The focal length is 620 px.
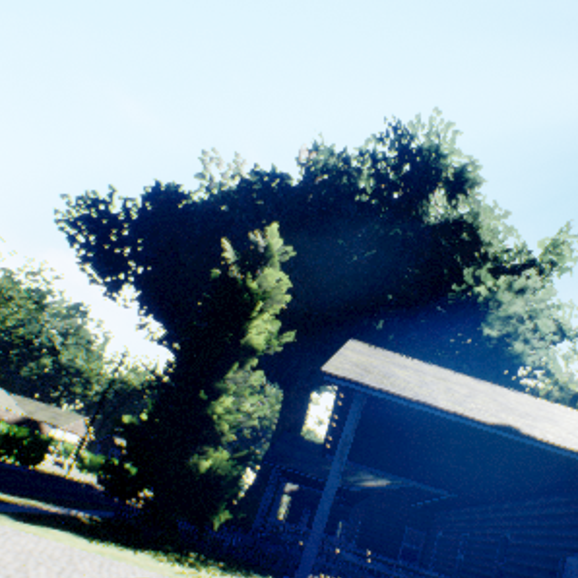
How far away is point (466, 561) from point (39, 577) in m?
12.9

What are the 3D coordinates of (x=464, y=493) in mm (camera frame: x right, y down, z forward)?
(5418, 6311, 18327)

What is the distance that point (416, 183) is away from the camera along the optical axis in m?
56.6

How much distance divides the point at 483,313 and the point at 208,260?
21484 millimetres

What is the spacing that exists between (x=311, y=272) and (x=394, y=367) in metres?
33.1

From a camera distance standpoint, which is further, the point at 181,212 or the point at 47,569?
the point at 181,212

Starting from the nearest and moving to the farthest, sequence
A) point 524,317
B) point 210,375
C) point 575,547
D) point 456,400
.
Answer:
1. point 456,400
2. point 575,547
3. point 210,375
4. point 524,317

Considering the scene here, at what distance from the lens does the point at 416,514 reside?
1169 inches

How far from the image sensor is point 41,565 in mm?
13780

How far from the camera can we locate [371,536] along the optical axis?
29492mm

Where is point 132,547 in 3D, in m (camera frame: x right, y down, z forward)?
(-4.97, 8.56, 21.51)

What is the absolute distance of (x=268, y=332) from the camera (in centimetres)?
2715

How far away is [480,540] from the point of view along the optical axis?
18.5 meters

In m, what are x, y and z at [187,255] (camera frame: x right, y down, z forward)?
(-7.28, -2.51, 48.92)

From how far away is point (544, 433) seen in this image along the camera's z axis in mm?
9572

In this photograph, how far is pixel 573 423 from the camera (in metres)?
11.9

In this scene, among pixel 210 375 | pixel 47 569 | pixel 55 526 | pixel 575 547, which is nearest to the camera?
pixel 575 547

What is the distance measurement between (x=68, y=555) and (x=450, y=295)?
34531 mm

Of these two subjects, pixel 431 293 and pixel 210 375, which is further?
pixel 431 293

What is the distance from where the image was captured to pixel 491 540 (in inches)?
677

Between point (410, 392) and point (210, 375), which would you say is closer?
point (410, 392)

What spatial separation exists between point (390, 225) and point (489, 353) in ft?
44.4

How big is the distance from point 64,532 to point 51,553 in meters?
5.15
